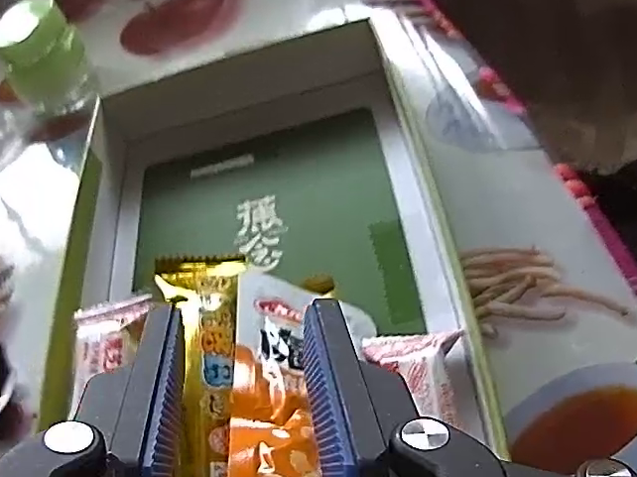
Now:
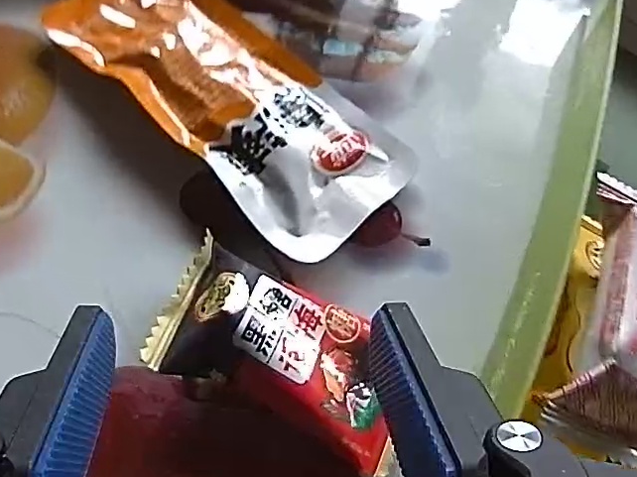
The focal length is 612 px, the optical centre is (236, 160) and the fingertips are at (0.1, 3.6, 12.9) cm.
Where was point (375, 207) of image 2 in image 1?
out of view
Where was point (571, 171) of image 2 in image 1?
[64, 335]
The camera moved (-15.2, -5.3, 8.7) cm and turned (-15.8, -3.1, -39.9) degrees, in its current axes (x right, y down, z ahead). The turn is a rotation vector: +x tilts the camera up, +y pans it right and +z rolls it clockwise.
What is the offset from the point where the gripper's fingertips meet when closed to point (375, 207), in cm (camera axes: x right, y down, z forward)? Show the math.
Match in image 1: out of view, so can't triangulate
Depth by eye: about 16.4 cm
Right of the camera = (x - centre x) * depth / focal length = (375 - 236) * 16.4 / 612 = 3.7 cm
Down from the camera = (y - centre y) * depth / focal length = (207 - 160) * 16.4 / 612 = 1.3 cm
From the fingertips = (right, down, depth) - fingertips = (3.7, 1.3, 16.4) - (0.1, 3.6, 12.9) = (3.6, -2.3, 3.5) cm
Between the fingers? no
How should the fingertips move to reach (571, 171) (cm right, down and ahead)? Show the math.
Match in image 1: (64, 335)
Lens distortion: too large to triangulate
Depth by eye: about 15.7 cm
Right of the camera: about 9.6 cm
Down from the camera: about 0.3 cm
From the fingertips = (right, down, depth) - fingertips = (9.6, 0.3, 15.7) - (0.1, 3.6, 12.9) = (9.5, -3.3, 2.8) cm
Between the fingers? no
